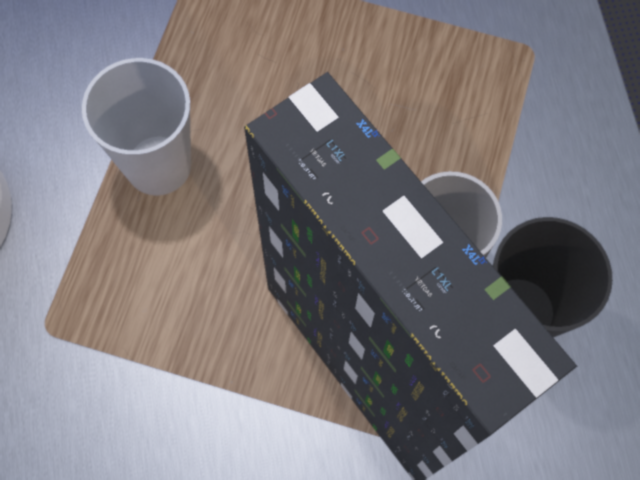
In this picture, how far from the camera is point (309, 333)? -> 70.0 centimetres
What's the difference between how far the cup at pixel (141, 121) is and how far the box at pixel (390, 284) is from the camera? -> 32.5 centimetres
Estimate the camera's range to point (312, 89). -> 47.4 centimetres
